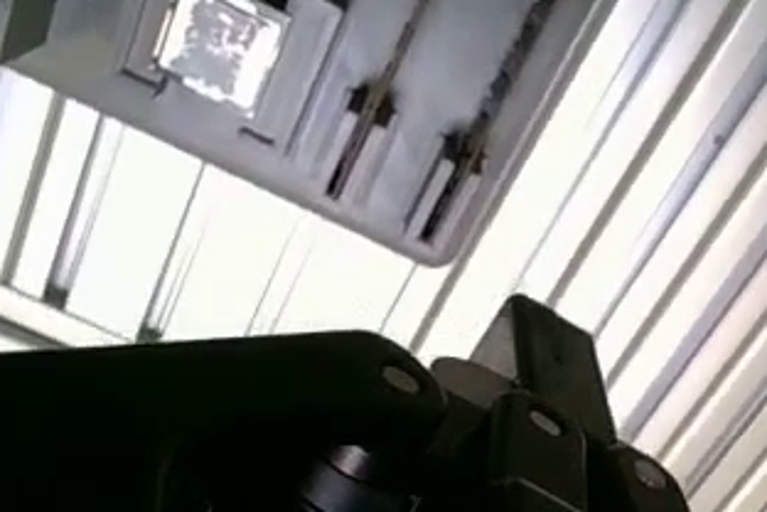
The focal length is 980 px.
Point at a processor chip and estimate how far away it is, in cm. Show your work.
Position in the image: (220, 50)
Edge pixels: (168, 19), (273, 67)
Size in pixels = √((273 - 168)² + (67 - 19)²) = 115 px
Physical size ≈ 3.7 cm
Distance from the camera = focal length × physical size / size in pixels = 980 × 3.7 / 115 = 31.5 cm
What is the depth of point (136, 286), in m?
0.39
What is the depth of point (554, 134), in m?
0.35
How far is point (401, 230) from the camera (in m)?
0.36
